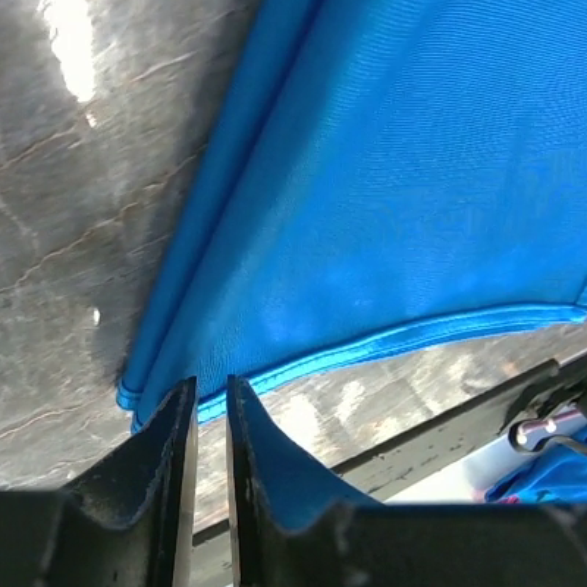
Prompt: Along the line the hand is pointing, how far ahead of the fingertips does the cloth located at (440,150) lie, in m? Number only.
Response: 0.050

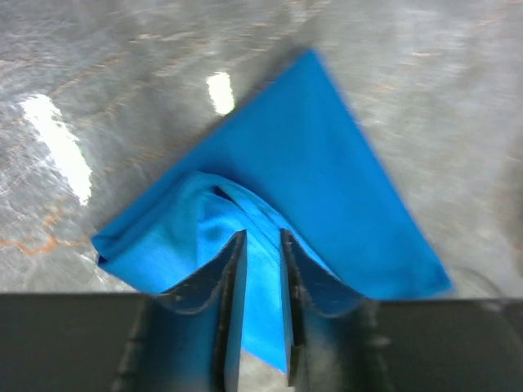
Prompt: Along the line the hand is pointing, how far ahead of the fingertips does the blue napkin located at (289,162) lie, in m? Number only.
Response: 0.058

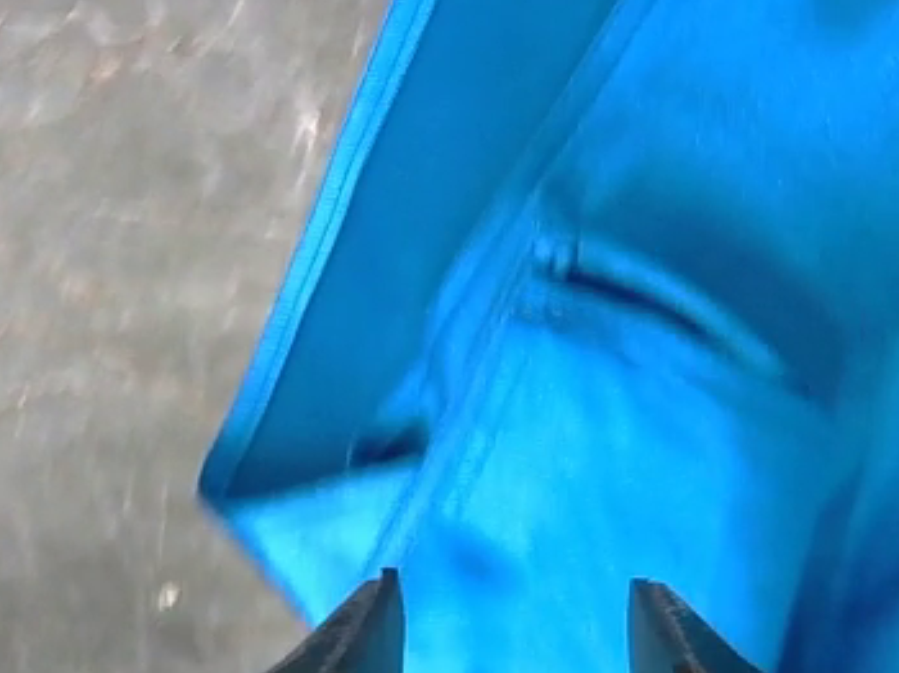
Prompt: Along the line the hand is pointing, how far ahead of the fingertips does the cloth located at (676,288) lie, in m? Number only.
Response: 0.081

